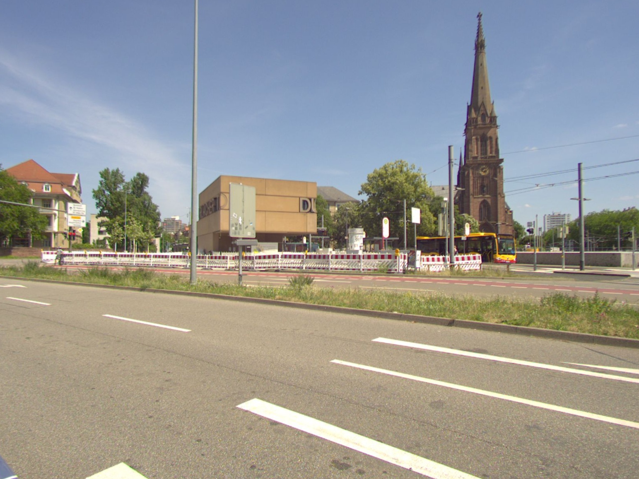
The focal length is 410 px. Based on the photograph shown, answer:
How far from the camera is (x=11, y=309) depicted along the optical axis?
9.92 meters

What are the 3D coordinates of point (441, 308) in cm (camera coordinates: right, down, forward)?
(249, 138, 861)

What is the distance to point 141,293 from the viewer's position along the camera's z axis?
13.2 meters

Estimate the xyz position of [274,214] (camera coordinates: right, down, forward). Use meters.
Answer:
(-4.08, -2.20, 37.14)

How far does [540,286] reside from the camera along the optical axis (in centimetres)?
1604

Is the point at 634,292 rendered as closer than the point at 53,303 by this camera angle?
No

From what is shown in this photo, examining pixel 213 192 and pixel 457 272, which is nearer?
pixel 457 272

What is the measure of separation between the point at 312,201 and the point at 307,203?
1.80ft

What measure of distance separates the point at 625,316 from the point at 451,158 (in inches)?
676

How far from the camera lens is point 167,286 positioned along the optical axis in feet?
47.5

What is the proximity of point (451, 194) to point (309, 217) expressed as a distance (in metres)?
17.1

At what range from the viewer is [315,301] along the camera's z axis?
9.82 metres

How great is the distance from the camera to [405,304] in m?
8.75

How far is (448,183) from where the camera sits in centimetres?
2364

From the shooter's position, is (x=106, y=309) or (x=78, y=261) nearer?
(x=106, y=309)

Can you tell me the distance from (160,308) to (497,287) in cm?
1214

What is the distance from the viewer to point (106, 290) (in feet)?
46.8

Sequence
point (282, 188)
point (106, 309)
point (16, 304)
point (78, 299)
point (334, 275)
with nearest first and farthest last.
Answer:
point (106, 309)
point (16, 304)
point (78, 299)
point (334, 275)
point (282, 188)

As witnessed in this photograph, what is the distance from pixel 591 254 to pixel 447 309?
40.3 meters

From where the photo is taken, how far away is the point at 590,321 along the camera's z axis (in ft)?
23.3

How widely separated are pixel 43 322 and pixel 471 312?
28.2 ft

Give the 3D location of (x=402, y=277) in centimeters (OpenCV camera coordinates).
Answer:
(411, 182, 2089)

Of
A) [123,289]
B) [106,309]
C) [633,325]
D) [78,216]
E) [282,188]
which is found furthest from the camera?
[78,216]
